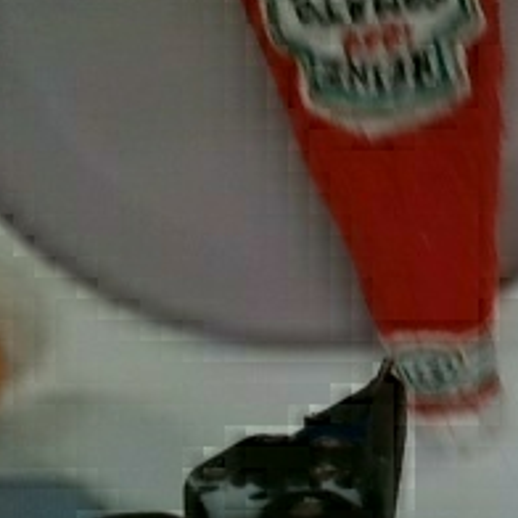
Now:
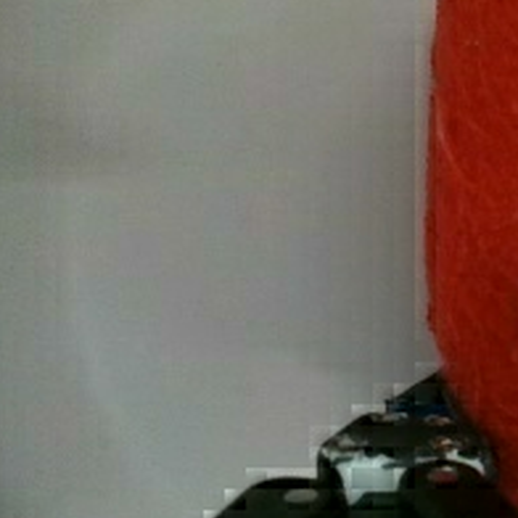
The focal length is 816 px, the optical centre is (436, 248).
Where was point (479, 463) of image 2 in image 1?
on the gripper
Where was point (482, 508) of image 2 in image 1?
on the gripper
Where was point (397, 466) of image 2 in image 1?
on the gripper
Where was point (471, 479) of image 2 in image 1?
on the gripper
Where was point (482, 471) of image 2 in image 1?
on the gripper
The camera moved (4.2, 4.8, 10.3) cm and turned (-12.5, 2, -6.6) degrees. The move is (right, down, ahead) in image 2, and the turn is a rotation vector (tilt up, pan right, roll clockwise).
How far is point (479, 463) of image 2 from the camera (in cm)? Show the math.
In image 1: it moves with the camera, so can't triangulate
Estimated depth ≈ 11.7 cm
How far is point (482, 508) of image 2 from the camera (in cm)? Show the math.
In image 1: it moves with the camera, so can't triangulate
Estimated depth ≈ 10.2 cm
